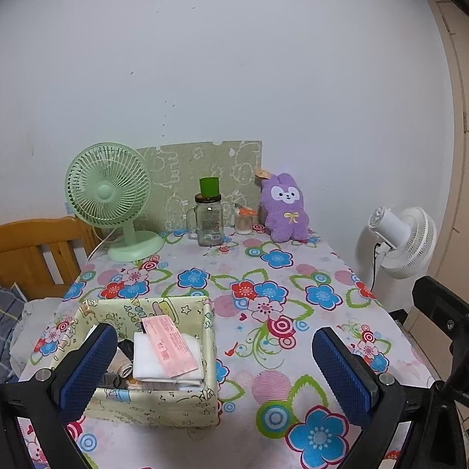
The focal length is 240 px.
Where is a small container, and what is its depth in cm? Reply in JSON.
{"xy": [205, 228], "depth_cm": 63.8}
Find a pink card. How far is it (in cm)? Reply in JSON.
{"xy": [169, 345], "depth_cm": 27.4}
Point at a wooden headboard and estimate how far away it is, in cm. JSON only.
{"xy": [16, 252], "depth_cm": 73.4}
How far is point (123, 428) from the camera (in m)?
0.236
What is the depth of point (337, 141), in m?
0.666
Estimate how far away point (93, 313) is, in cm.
32.7
